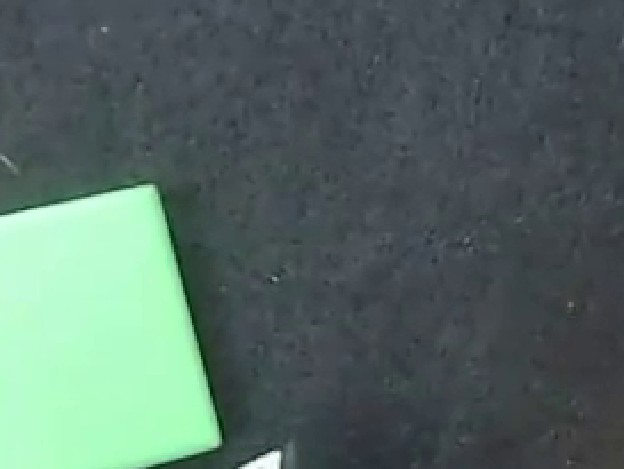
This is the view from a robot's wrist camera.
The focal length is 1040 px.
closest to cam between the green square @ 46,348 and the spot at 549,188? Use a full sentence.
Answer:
For the green square @ 46,348 versus the spot at 549,188, closer to the camera is the green square @ 46,348.
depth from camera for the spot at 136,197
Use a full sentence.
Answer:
As far as I can tell, the spot at 136,197 is 13.2 centimeters from the camera.
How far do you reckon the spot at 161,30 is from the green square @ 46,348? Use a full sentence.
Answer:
Measured point to point, the spot at 161,30 and the green square @ 46,348 are 4.7 centimeters apart.
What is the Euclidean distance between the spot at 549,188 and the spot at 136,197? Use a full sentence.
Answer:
The distance separating the spot at 549,188 and the spot at 136,197 is roughly 5.9 centimeters.
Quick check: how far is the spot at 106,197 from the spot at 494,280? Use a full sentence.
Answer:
The direct distance between the spot at 106,197 and the spot at 494,280 works out to 5.5 centimeters.
